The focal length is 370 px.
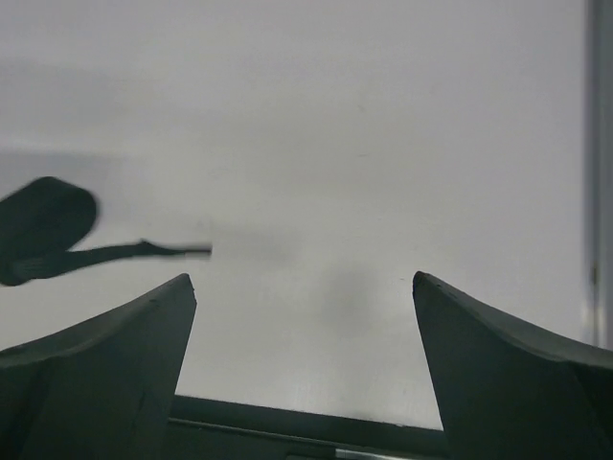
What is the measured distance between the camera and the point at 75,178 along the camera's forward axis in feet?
1.84

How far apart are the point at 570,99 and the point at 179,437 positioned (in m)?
0.71

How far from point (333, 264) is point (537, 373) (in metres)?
0.44

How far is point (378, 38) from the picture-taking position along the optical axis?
0.55 m

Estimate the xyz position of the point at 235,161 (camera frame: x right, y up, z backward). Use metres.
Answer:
(-0.106, 0.106, -0.545)

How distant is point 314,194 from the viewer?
1.737ft

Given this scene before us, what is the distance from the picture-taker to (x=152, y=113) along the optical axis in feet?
1.85

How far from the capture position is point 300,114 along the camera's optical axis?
0.55 meters

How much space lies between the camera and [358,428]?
1.587 ft

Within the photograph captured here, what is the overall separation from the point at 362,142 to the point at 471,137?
152 mm

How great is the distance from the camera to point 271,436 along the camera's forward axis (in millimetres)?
484

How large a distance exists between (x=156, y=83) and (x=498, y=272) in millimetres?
568

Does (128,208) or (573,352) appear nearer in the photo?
(573,352)

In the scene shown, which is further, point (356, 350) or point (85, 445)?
point (356, 350)

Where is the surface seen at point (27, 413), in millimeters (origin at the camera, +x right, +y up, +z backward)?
(-47, -30, -62)

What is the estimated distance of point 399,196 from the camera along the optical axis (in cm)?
52.0

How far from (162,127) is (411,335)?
46.7cm

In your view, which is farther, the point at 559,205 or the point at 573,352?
the point at 559,205

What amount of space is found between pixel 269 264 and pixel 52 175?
0.36 metres

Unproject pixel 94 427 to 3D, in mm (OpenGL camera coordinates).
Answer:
(-47, -42, -81)

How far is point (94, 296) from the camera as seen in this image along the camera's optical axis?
0.54 metres
